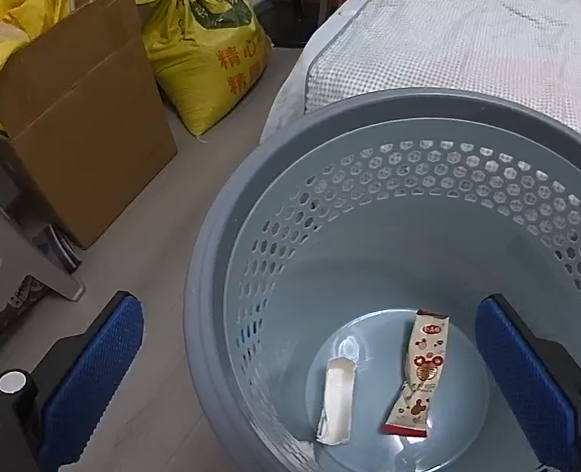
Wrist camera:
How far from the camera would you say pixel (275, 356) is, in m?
0.282 m.

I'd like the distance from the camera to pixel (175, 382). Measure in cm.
81.4 cm.

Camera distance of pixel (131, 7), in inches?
29.4 in.

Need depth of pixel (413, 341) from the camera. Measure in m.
0.390 m.

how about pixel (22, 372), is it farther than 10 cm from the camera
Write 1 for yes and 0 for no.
0

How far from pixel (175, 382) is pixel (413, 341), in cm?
59.2 cm.

